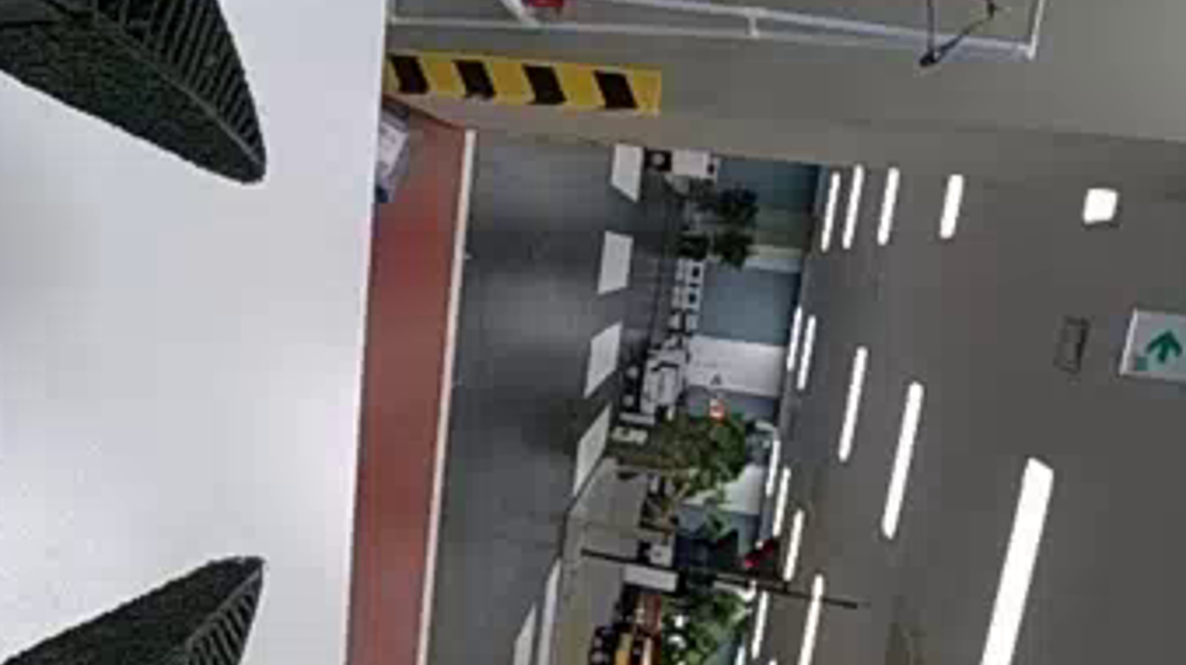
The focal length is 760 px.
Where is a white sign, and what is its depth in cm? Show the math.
Pixel: (1166, 337)
Edges: (1160, 380), (1168, 318)
Apparent size = √((1168 - 1160)² + (380 - 318)²) = 63 px
Real size ≈ 21.2 cm
Distance = focal length · real size / apparent size = 760 · 21.2 / 63 = 255.7 cm
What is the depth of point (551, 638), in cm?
641.1
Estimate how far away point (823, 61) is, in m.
1.800
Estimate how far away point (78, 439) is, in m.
0.263
